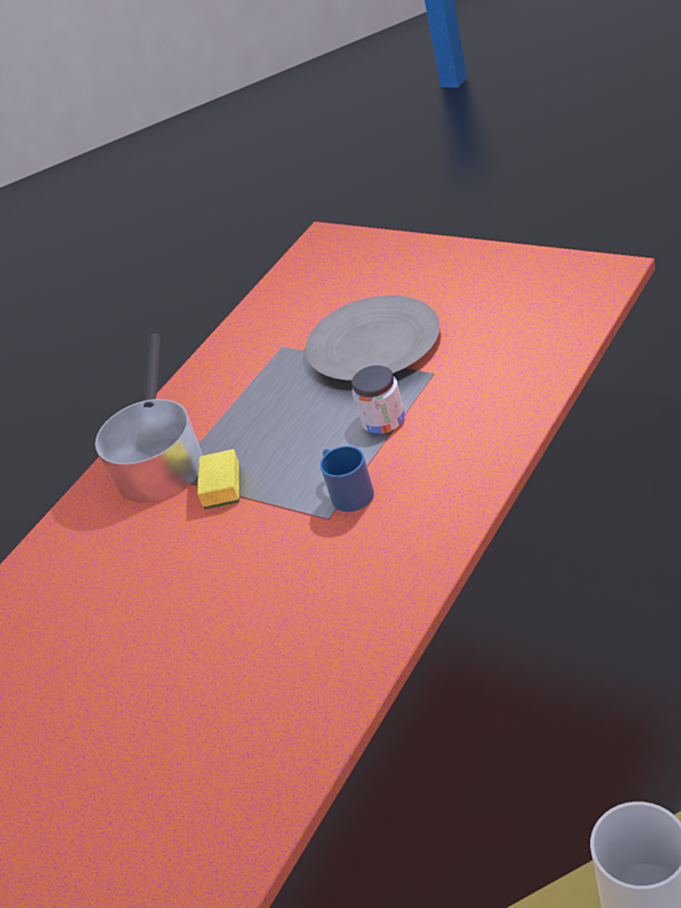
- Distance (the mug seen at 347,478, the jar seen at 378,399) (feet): 0.6
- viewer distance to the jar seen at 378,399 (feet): 6.9
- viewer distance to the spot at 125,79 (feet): 16.3
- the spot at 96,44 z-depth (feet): 15.9
